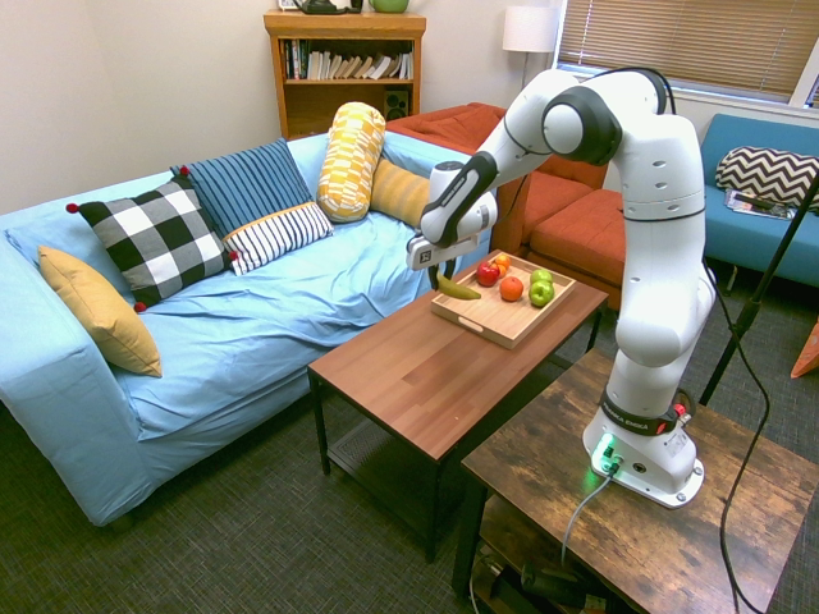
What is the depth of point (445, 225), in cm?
103.5
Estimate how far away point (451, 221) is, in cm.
102.2
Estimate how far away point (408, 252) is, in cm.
122.1
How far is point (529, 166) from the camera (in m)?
0.924
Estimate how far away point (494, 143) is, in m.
0.915
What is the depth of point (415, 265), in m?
1.232
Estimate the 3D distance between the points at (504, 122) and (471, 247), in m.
0.437
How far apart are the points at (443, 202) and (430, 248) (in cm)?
22.3
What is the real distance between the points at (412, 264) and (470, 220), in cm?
21.7
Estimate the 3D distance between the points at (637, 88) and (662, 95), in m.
0.063
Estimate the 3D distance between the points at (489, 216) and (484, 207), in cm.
2.6
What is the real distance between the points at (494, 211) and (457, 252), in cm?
20.3
